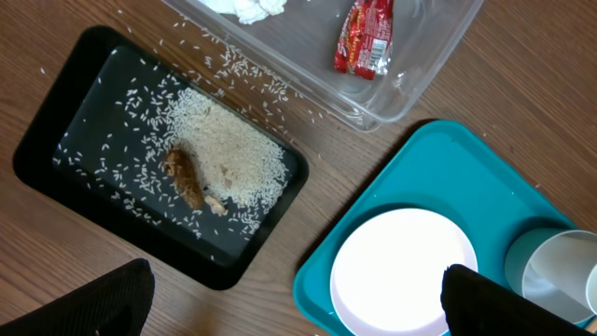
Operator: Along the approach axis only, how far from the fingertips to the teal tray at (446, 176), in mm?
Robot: 267
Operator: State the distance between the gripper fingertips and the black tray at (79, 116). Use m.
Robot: 0.365
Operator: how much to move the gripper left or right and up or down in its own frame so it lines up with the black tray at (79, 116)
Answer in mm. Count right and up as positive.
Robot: (-251, -25)
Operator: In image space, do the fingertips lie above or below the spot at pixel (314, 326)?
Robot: above
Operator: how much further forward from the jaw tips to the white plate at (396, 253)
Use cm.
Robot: 23.0
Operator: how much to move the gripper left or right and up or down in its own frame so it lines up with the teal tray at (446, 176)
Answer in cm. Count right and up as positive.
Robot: (18.5, -10.4)
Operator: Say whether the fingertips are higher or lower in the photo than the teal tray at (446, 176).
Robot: lower
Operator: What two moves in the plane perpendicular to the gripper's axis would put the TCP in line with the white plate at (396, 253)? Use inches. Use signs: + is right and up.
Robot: (4.9, -7.7)
